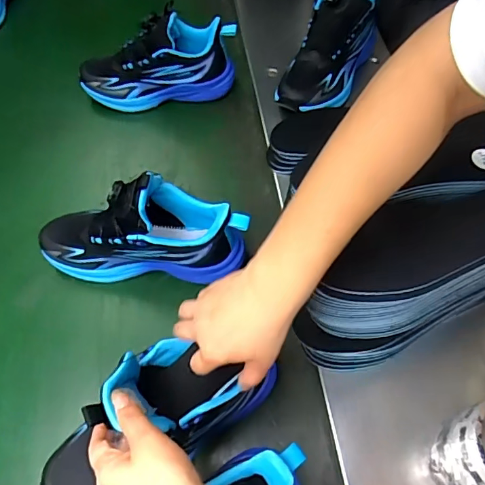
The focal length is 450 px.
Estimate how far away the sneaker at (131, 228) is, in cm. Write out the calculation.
Opposite edges: (43, 227), (248, 230)
True span across the view ~ 24.1 cm
Span in the image = sqrt((248 - 43)**2 + (230 - 227)**2) = 205 px
Depth = focal length * true span / span in the image = 450 * 24.1 / 205 = 52.9 cm
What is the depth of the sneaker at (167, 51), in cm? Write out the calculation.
Opposite edges: (79, 83), (231, 59)
True span across the view ~ 23.4 cm
Span in the image = sqrt((231 - 79)**2 + (83 - 59)**2) = 154 px
Depth = focal length * true span / span in the image = 450 * 23.4 / 154 = 68.4 cm
